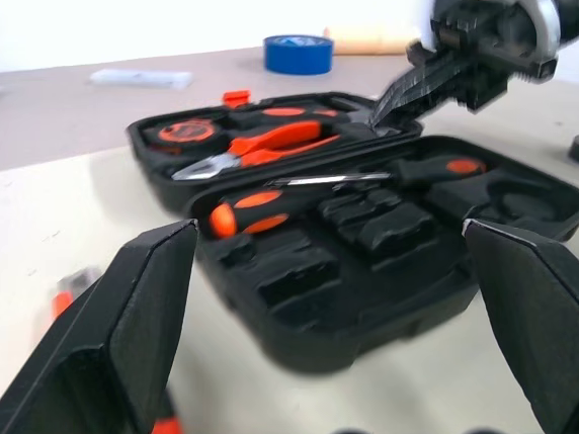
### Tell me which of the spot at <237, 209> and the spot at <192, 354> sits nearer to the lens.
spot at <192, 354>

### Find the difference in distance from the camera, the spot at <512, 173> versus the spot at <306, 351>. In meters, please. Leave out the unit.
0.125

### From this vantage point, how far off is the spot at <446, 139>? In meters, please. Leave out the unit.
0.327

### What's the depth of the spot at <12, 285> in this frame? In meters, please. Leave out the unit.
0.210

